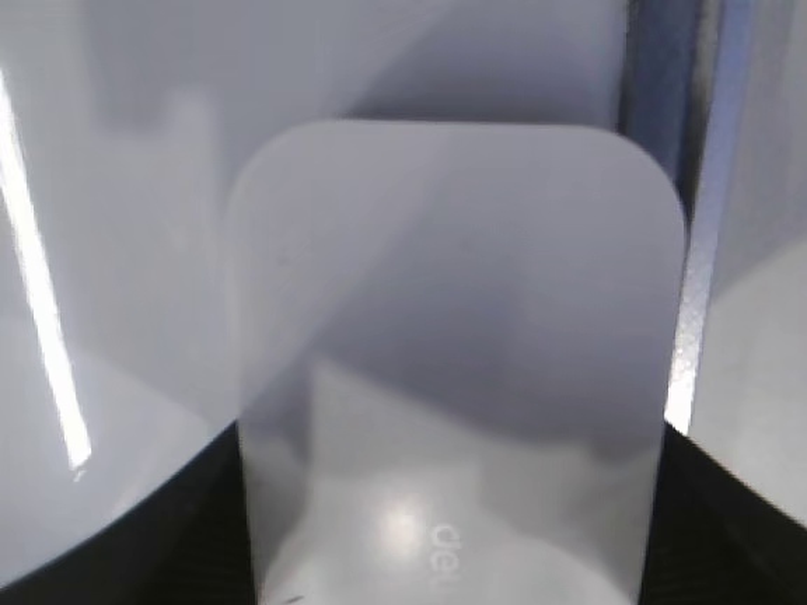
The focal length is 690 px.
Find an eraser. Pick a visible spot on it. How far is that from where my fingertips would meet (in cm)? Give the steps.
Where the fingertips would meet: pixel (444, 454), depth ≈ 12.1 cm
Eraser: pixel (449, 405), depth ≈ 9.5 cm
Forward = object depth - fingertip depth = 9.5 - 12.1 = -2.6 cm
Right of the fingertips ≈ 0.1 cm
Down from the fingertips ≈ -1.2 cm
Total distance = √(forward² + right² + down²) = √((-2.6)² + 0.1² + (-1.2)²) = 2.9 cm
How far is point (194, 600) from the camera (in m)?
0.083
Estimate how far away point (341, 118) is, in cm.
11.4
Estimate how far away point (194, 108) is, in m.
0.114
